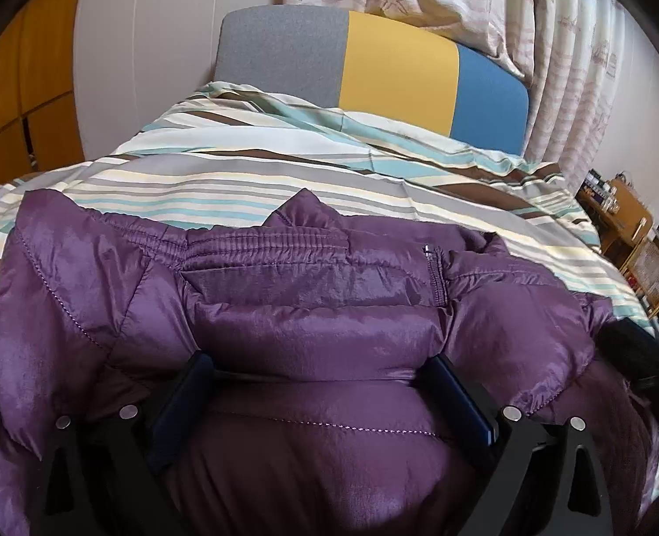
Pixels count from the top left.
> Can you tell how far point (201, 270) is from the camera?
The distance from the camera to point (201, 270) is 12.7 cm.
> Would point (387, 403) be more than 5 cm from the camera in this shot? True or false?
true
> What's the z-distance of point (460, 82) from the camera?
As far as I can tell, point (460, 82) is 67.3 cm from the camera.
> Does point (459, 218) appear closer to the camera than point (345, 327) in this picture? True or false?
false
